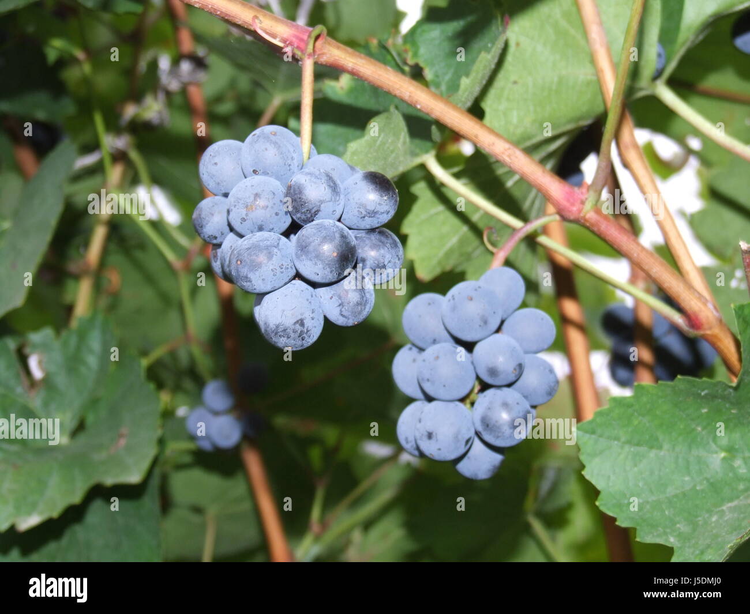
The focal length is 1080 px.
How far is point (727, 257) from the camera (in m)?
0.371
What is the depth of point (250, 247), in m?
0.220
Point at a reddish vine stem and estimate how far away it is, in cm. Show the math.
Position in the image: (580, 365)
Edges: (547, 203), (619, 560)
Span in pixels = sqrt((619 - 547)**2 + (560 - 203)**2) = 364 px
Real span ~ 10.2 cm
Depth = focal length * real span / span in pixels = 1080 * 10.2 / 364 = 30.3 cm
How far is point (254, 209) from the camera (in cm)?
22.1
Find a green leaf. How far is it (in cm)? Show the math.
Position in the image: (465, 222)
Edges: (410, 257), (563, 139)
Span in pixels = sqrt((563 - 410)**2 + (257 - 139)**2) = 193 px
Real span ~ 5.1 cm
Depth = focal length * real span / span in pixels = 1080 * 5.1 / 193 = 28.5 cm
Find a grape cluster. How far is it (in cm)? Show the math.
Position in the image: (296, 232)
Edges: (218, 142), (367, 315)
Span in pixels = sqrt((367 - 218)**2 + (315 - 142)**2) = 228 px
Real span ~ 4.7 cm
Depth = focal length * real span / span in pixels = 1080 * 4.7 / 228 = 22.3 cm
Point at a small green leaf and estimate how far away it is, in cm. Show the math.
Position in the image: (383, 146)
Edges: (349, 164), (408, 132)
Span in pixels = sqrt((408 - 349)**2 + (164 - 132)**2) = 67 px
Real span ~ 1.5 cm
Depth = focal length * real span / span in pixels = 1080 * 1.5 / 67 = 24.2 cm
